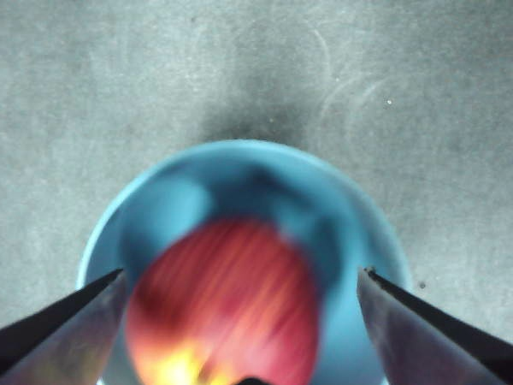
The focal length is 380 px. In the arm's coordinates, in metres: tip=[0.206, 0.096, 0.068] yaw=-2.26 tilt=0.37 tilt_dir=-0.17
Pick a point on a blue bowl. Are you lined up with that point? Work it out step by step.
Blue bowl: pixel (355, 230)
Where the gripper would land: (245, 278)
Error right in the picture ~ 0.040 m
Error up in the picture ~ 0.013 m
Picture right, in the arm's axes = (cos(yaw), sin(yaw)) = (cos(-2.26), sin(-2.26)) = (-0.636, -0.772)
Picture up, in the arm's axes = (-sin(yaw), cos(yaw)) = (0.772, -0.636)
Move = error right * picture right + error up * picture up = 0.040 * (-0.636, -0.772) + 0.013 * (0.772, -0.636) = (-0.015, -0.039) m
Goal = tip + move = (0.206, 0.096) + (-0.015, -0.039) = (0.191, 0.057) m
Length of the move = sqrt((-0.015)**2 + (-0.039)**2) = 0.042 m
Lined up (within 0.02 m)? 0.042 >= 0.02, so no
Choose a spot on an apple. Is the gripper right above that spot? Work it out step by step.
Apple: pixel (221, 313)
Where the gripper would land: (245, 278)
Error right in the picture ~ -0.007 m
Error up in the picture ~ -0.012 m
Picture right, in the arm's axes = (cos(yaw), sin(yaw)) = (cos(-2.26), sin(-2.26)) = (-0.636, -0.772)
Picture up, in the arm's axes = (-sin(yaw), cos(yaw)) = (0.772, -0.636)
Move = error right * picture right + error up * picture up = -0.007 * (-0.636, -0.772) + (-0.012) * (0.772, -0.636) = (-0.005, 0.013) m
Goal = tip + move = (0.206, 0.096) + (-0.005, 0.013) = (0.201, 0.109) m
Length of the move = sqrt((-0.005)**2 + 0.013**2) = 0.014 m
Lined up (within 0.02 m)? 0.014 < 0.02, so yes
